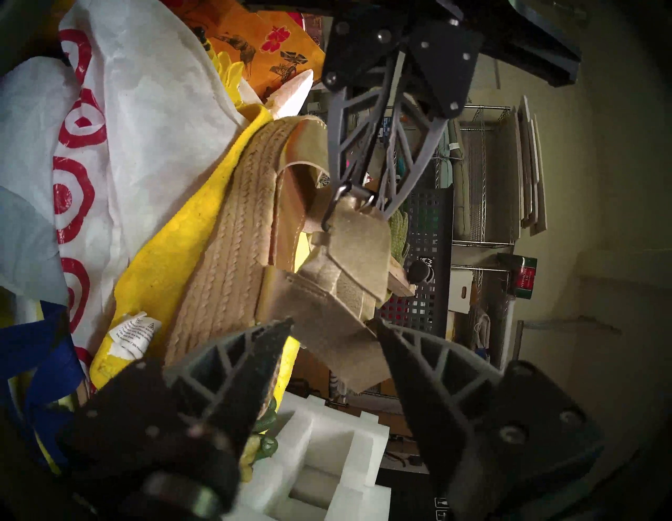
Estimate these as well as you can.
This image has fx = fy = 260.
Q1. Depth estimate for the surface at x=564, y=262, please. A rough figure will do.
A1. 2.1m

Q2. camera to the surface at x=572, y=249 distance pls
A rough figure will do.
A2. 2.1m

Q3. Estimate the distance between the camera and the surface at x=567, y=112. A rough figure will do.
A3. 2.1m

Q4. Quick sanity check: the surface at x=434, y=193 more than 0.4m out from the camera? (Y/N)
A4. Y

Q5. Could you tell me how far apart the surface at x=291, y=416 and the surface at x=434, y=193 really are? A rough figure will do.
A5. 1.0m

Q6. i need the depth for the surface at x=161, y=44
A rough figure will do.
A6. 0.1m

